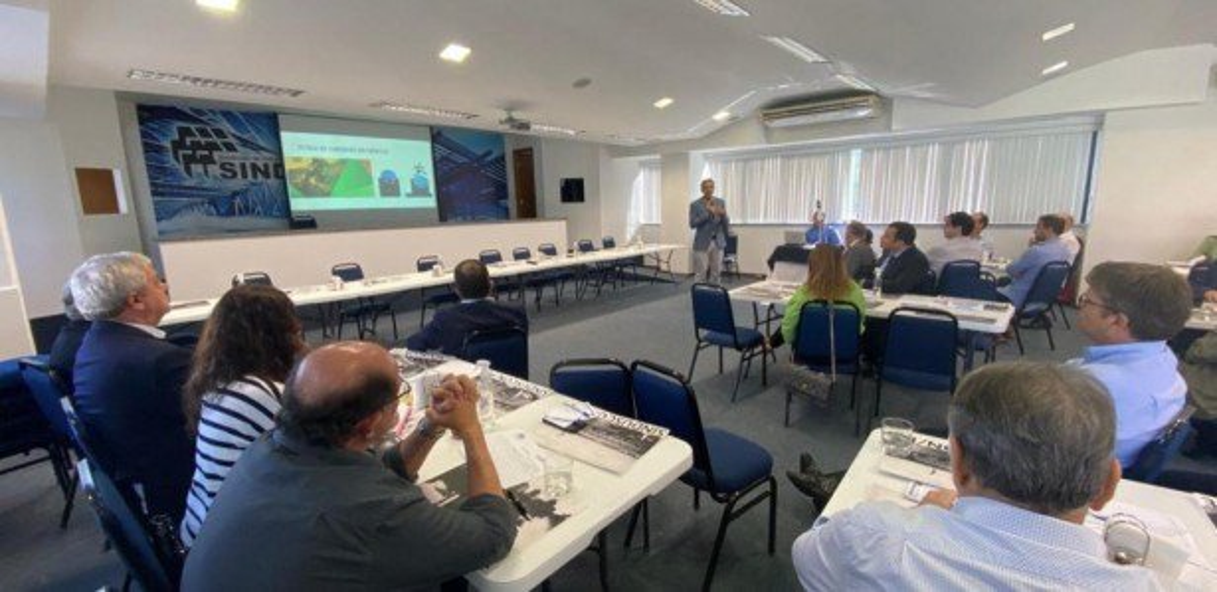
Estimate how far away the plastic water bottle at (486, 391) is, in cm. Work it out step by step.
Edges: (483, 359), (487, 423)
Actual span ~ 23.2 cm
Apparent span = sqrt((487 - 483)**2 + (423 - 359)**2) = 64 px
Focal length ~ 520 px
Distance = focal length * actual span / apparent span = 520 * 23.2 / 64 = 188.5 cm
